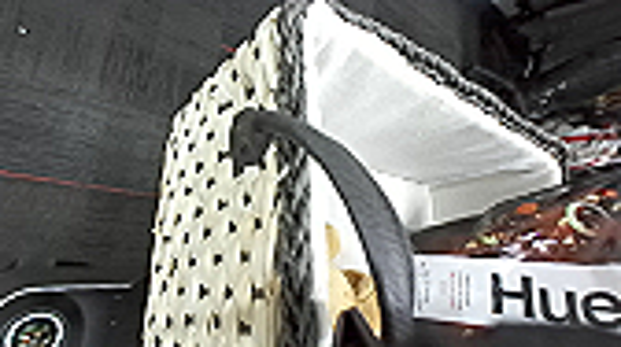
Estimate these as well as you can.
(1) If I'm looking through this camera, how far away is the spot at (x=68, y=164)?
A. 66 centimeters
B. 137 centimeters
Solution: A. 66 centimeters
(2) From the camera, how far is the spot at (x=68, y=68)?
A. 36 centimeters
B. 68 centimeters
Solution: B. 68 centimeters
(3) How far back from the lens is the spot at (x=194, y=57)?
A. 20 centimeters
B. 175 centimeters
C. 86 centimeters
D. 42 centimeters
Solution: C. 86 centimeters
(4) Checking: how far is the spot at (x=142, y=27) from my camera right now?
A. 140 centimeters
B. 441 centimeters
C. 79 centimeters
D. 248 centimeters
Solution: C. 79 centimeters
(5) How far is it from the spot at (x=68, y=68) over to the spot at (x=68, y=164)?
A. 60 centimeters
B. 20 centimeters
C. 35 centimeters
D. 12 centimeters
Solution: B. 20 centimeters
